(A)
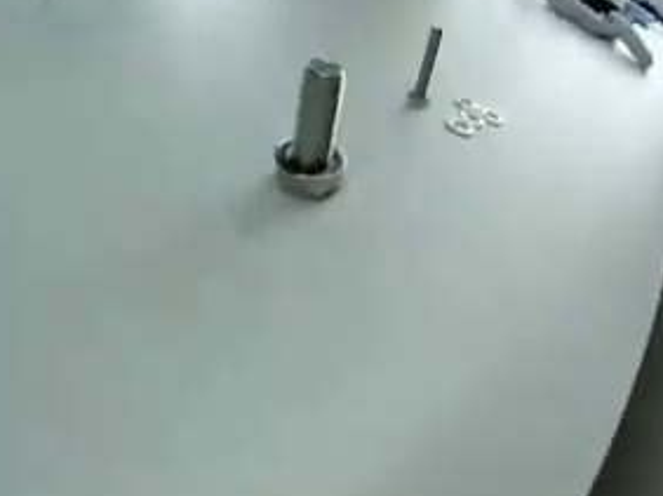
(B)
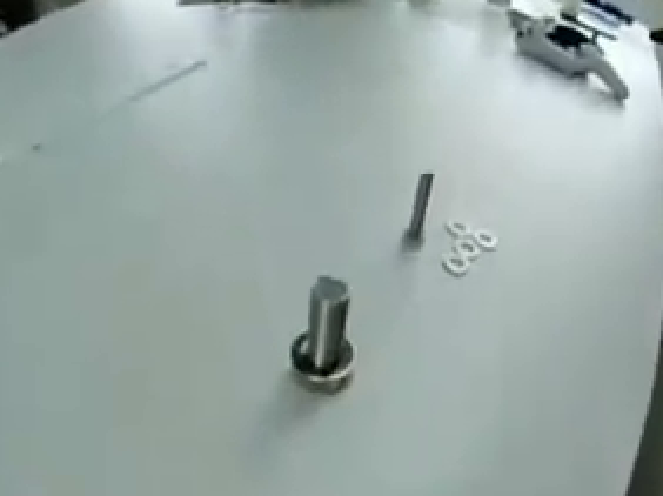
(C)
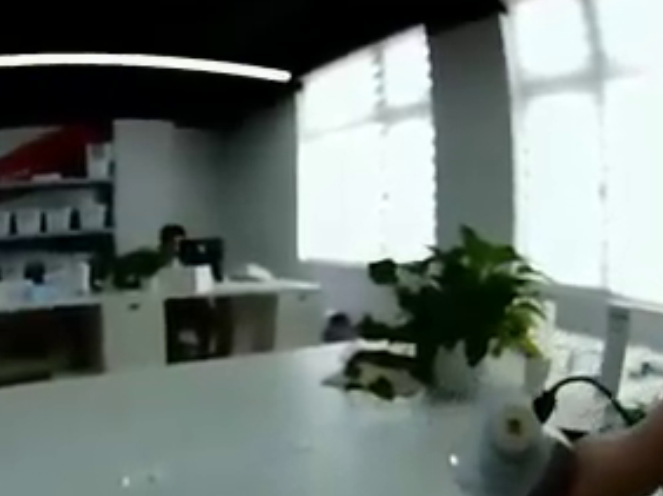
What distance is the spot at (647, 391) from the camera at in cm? 113.7 centimetres.
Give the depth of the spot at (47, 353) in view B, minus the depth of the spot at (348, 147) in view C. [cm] -401.1 centimetres.
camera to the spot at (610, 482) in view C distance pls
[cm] 28.1 centimetres.
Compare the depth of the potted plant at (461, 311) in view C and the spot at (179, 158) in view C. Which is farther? The spot at (179, 158) in view C.
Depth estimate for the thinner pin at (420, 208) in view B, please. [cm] 34.7 centimetres.
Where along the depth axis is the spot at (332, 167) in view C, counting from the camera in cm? 447.0 centimetres.
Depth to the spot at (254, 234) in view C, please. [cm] 554.9 centimetres.
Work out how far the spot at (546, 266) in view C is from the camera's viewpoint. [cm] 271.0 centimetres.
